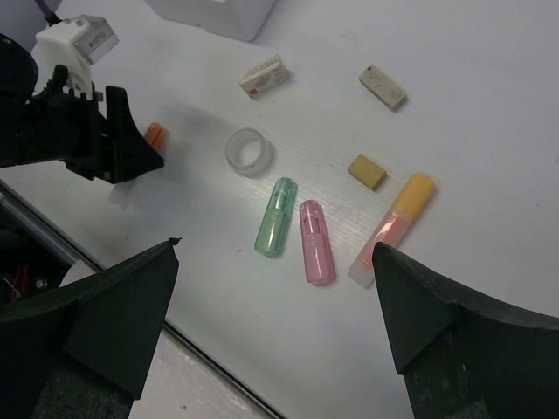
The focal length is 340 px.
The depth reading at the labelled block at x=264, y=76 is 15.3 inches.
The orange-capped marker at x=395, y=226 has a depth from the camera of 12.4 inches.
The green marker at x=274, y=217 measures 1.1 inches across.
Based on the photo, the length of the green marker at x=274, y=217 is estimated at 3.4 inches.
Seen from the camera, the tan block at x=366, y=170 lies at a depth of 13.3 inches.
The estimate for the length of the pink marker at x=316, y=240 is 3.4 inches.
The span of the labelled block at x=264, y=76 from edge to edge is 1.2 inches.
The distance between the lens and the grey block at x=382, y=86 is 13.9 inches.
